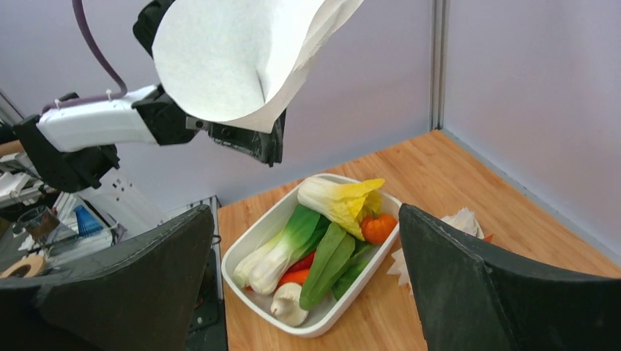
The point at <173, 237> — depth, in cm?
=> around 10.4 cm
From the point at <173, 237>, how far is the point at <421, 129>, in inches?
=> around 40.0 in
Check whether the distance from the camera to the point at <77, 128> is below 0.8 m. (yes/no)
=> yes
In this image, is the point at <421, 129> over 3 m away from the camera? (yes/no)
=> no
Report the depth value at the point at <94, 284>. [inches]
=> around 2.6 in
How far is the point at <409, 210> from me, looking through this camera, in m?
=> around 0.133 m
